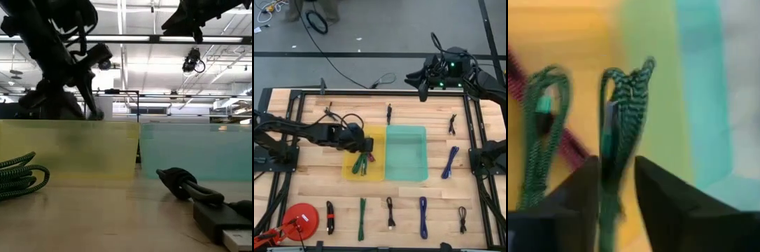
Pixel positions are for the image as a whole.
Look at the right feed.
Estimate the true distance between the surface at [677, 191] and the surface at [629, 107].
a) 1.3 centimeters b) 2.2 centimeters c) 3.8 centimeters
c
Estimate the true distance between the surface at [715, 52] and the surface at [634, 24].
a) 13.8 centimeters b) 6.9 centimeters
a
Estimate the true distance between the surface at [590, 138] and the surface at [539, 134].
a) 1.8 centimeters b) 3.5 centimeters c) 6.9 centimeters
c
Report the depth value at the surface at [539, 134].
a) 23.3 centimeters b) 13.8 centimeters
b
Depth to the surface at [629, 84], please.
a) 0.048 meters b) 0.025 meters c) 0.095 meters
c
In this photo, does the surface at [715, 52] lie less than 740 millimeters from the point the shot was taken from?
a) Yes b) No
a
